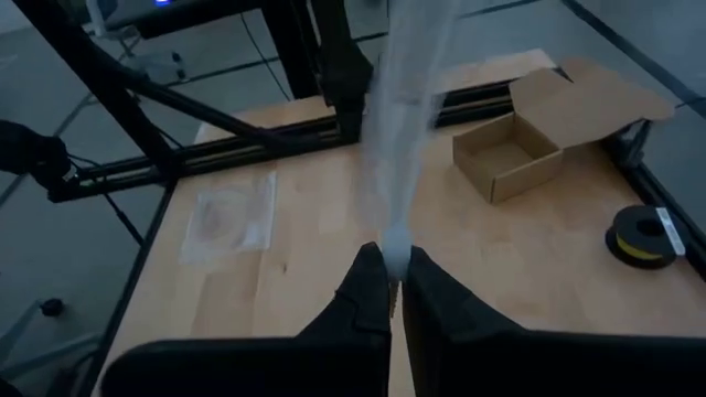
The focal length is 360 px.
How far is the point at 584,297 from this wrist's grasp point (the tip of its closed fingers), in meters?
0.383

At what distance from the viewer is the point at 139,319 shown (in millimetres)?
498

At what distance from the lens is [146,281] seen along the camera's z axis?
540mm

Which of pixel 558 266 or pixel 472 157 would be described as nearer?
pixel 558 266

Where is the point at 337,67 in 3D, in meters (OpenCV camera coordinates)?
(-0.028, -0.197, 0.533)

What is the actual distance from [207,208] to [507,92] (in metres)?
0.561

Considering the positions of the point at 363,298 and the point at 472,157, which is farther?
the point at 472,157

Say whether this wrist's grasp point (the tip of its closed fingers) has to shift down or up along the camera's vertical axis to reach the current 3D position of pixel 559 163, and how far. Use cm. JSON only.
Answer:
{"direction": "up", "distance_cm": 6.8}

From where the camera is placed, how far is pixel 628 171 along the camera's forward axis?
1.539 feet

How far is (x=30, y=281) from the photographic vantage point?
1564 millimetres

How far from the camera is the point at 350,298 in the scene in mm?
70

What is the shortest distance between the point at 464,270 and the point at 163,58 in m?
3.046

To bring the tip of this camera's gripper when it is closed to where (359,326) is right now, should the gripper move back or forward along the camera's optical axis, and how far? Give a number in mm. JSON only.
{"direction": "back", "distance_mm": 50}

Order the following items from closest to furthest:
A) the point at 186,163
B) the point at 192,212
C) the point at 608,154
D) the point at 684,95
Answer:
the point at 608,154 → the point at 192,212 → the point at 186,163 → the point at 684,95

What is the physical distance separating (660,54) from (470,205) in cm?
187.7

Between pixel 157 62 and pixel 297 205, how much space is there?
9.114 ft

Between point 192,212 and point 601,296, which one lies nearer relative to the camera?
point 601,296

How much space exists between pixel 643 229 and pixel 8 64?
5.150 meters

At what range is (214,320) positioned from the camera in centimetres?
47.2

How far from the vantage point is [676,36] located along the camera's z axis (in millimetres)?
1742

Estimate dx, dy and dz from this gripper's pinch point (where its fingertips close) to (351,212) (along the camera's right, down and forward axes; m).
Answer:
(-0.017, 0.000, 0.434)

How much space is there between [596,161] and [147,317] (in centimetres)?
67.4

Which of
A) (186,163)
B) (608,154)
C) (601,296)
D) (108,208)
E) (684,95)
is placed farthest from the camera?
(108,208)

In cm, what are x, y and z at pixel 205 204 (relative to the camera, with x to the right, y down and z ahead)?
(-26.3, 0.8, 62.5)

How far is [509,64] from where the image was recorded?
692mm

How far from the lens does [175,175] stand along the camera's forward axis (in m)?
0.687

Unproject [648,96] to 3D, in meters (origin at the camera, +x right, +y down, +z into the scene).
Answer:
(0.389, -0.138, 0.471)
